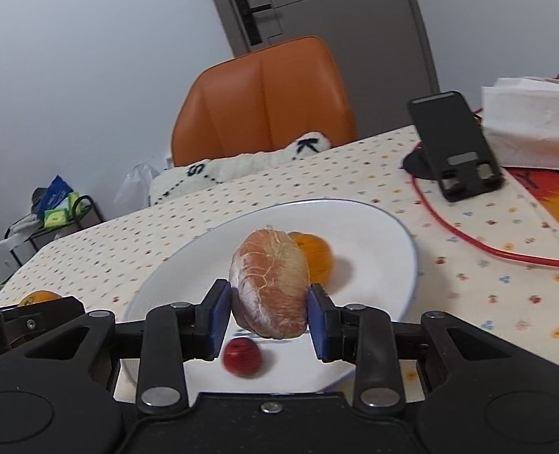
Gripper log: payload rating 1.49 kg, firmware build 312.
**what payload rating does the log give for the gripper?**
The log gives a payload rating of 1.49 kg.

**distance camera the plate at (386, 250)
No need to be exact. Write numbers in words.**
Twenty-four centimetres

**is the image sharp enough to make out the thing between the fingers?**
Yes, reasonably sharp

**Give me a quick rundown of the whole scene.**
A black two-finger gripper is at a peeled, pinkish citrus-like piece over a white plate, with a round orange item and a small red one also on the plate. The plate sits on a table with a light patterned cover, with a black device and a red cable off to the right. An orange-brown chair and a grey door are in the background.

**Which is the closer of the two, the peeled pink citrus segment at (269, 285) or the small red fruit at (243, 357)?**
The peeled pink citrus segment

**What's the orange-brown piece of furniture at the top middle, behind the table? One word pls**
Chair

